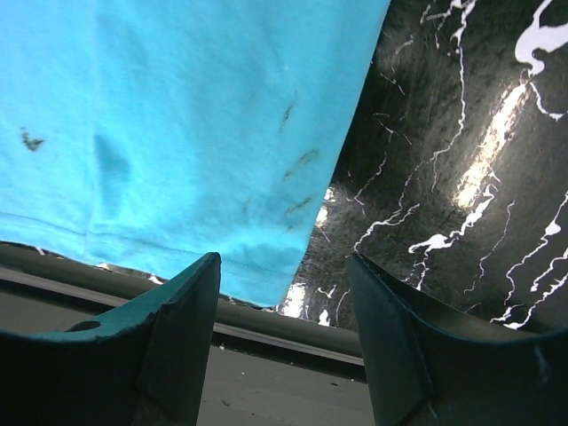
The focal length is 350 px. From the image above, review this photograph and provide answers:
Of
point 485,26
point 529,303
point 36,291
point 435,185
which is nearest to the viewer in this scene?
point 485,26

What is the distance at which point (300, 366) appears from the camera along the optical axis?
245 mm

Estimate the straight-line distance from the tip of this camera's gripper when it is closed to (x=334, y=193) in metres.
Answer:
0.053

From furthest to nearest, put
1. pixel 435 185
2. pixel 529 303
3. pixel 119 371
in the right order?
1. pixel 529 303
2. pixel 435 185
3. pixel 119 371

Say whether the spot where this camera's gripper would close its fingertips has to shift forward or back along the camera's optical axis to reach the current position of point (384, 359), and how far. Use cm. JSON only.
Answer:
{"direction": "back", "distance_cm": 5.1}

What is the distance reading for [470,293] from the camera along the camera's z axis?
20.1 centimetres

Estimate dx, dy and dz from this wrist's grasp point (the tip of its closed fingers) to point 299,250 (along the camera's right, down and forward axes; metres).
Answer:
(0.008, 0.000, 0.046)

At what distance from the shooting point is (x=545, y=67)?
0.474 ft

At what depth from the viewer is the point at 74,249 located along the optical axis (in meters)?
0.208

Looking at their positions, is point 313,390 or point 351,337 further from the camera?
point 313,390

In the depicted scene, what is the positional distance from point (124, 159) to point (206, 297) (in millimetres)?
97

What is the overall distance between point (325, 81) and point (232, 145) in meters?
0.053

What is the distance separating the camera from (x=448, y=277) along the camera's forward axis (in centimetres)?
19.8

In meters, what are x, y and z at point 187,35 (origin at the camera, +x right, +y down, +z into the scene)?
(-0.044, -0.080, 0.151)

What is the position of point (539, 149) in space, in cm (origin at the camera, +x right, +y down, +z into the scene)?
(11.7, -3.1, 16.0)

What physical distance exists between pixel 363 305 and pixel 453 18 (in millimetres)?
121

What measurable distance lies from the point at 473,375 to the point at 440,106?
13.4 centimetres

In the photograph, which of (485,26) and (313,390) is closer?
(485,26)

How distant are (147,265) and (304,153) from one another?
0.380 ft

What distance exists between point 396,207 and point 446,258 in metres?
0.044

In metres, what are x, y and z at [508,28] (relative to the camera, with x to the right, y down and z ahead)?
(0.090, -0.077, 0.140)

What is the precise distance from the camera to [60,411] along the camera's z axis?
5.1cm

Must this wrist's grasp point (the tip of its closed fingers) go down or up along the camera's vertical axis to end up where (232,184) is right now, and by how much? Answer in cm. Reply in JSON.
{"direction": "up", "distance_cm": 3.6}

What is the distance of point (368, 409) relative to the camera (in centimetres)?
25.6

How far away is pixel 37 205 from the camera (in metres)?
0.200

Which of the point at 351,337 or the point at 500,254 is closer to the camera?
the point at 500,254

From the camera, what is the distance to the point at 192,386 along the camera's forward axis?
10.7cm
